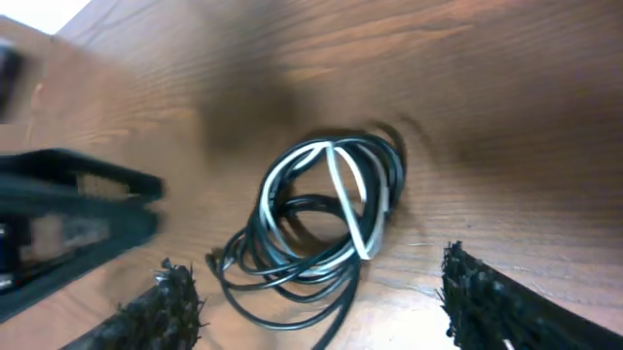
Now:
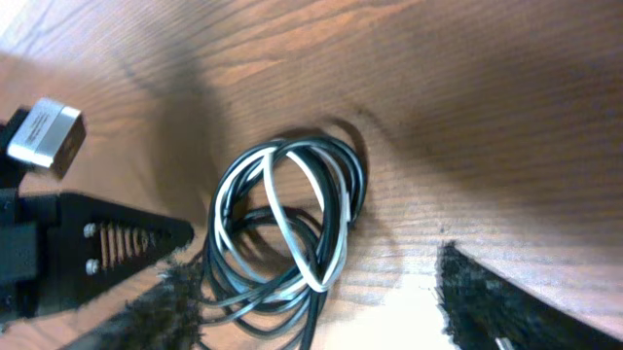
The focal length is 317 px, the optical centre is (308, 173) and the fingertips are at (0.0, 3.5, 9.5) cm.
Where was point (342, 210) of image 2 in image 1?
[380, 201]
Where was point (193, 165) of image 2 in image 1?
[242, 154]
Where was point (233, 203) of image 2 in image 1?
[279, 188]
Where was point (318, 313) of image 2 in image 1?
[358, 282]
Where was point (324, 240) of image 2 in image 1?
[363, 225]
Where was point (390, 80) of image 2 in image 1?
[433, 94]
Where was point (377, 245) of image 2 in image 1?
[408, 235]
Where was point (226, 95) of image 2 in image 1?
[280, 95]
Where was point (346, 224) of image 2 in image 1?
[383, 213]
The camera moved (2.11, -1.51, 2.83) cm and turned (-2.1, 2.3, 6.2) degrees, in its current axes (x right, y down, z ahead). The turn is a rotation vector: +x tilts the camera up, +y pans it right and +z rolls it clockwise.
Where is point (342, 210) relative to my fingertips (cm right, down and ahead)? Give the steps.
Same point in image 1: (380, 201)
Lens distortion: small
With the camera's turn undone = (380, 201) rotated by (2.1, -2.3, -6.2) degrees = (369, 182)
Disparity in y = 182 - 210 = -28 px
Pixels from centre = 182 - 173 = 9 px
Depth = (focal length * move down - pixels from centre * move ahead) / disparity = (317 * (-1.51) - 9 * 2.83) / (-28) = (-478.67 - 25.47) / (-28) = -504.14 / (-28) = 18.0 cm
Right of the camera = (x - centre x) * depth / focal length = (342 - 308) * 18.0 / 317 = 1.9 cm
Down from the camera = (y - centre y) * depth / focal length = (210 - 173) * 18.0 / 317 = 2.1 cm
From the fingertips = (right, down, depth) - fingertips = (1.9, 2.1, 18.0) - (0.0, 3.5, 9.5) = (1.9, -1.4, 8.5) cm
Would the fingertips close on that exact spot? no
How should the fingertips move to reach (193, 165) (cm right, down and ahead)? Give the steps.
Same point in image 1: (242, 154)
Lens distortion: small
With the camera's turn undone = (242, 154) rotated by (2.1, -2.3, -6.2) degrees = (226, 150)
Disparity in x = 226 - 193 = 33 px
Pixels from centre = 226 - 308 = -82 px
Depth = (focal length * move right - pixels from centre * move ahead) / disparity = (317 * 2.11 - (-82) * 2.83) / 33 = (668.87 - (-232.06)) / 33 = 900.93 / 33 = 27.3 cm
Right of the camera = (x - centre x) * depth / focal length = (193 - 308) * 27.3 / 317 = -9.9 cm
Down from the camera = (y - centre y) * depth / focal length = (165 - 173) * 27.3 / 317 = -0.7 cm
From the fingertips = (right, down, depth) - fingertips = (-9.9, -0.7, 27.3) - (0.0, 3.5, 9.5) = (-9.9, -4.2, 17.8) cm
Would the fingertips close on that exact spot? no
